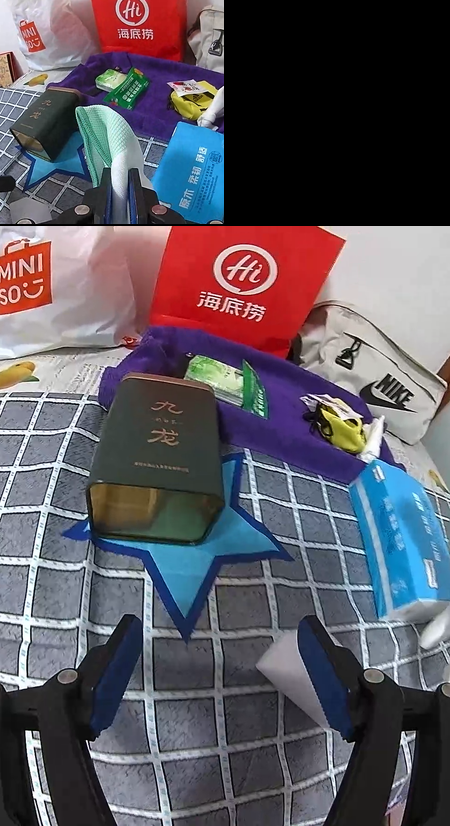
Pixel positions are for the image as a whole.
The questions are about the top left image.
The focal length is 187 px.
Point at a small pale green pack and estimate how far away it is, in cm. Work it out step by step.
Location: (110, 79)
Opposite edges: (98, 88), (120, 72)
Apparent size = √((120 - 98)² + (88 - 72)²) = 27 px
Real size ≈ 5.9 cm
Distance from the camera = focal length · real size / apparent size = 187 · 5.9 / 27 = 40.9 cm
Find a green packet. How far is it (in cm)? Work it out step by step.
Location: (127, 93)
Opposite edges: (119, 84), (136, 99)
Apparent size = √((136 - 119)² + (99 - 84)²) = 23 px
Real size ≈ 4.4 cm
Distance from the camera = focal length · real size / apparent size = 187 · 4.4 / 23 = 35.8 cm
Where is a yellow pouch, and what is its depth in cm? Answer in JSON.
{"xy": [192, 98], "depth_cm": 30.7}
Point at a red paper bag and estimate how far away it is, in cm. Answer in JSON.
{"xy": [138, 11], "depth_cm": 38.0}
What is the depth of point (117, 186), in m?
0.104
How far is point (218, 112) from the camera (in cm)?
28.2
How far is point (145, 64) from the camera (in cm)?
44.7
